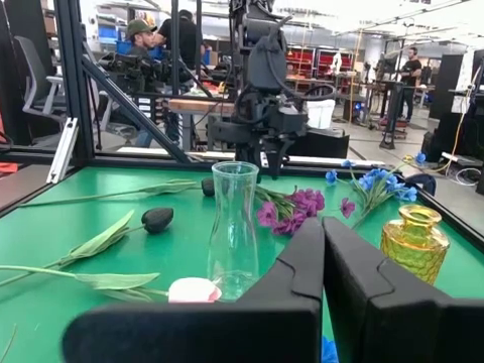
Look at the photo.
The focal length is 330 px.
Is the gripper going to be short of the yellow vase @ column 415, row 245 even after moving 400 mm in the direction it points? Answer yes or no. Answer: no
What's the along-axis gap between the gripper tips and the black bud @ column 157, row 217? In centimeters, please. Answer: 31.5 cm along the approach axis.
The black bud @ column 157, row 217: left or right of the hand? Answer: Left, I think.
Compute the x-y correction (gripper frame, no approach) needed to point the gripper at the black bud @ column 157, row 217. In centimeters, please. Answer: Move 18.9 cm to the left and 15.7 cm down.
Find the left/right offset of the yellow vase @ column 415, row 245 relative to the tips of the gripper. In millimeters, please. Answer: Best guess: 132 mm to the right.
